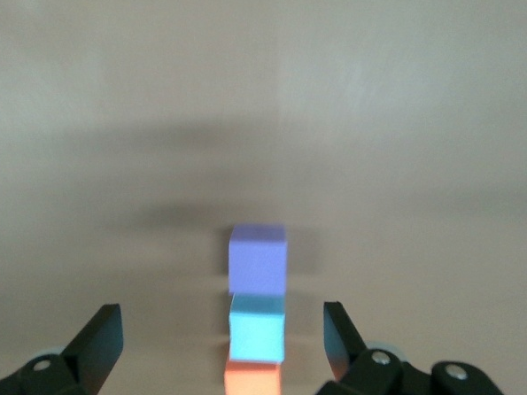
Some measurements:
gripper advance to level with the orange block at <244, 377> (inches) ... 8
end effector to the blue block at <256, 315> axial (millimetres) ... 209
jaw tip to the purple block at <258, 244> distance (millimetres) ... 205
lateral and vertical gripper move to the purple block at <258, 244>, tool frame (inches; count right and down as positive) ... 1, 1
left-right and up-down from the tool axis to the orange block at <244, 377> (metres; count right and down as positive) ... 0.01, 0.19
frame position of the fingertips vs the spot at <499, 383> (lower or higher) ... higher
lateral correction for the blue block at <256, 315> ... right
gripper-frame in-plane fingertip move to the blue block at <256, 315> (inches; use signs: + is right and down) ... 1, 4
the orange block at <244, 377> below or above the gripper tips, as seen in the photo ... below
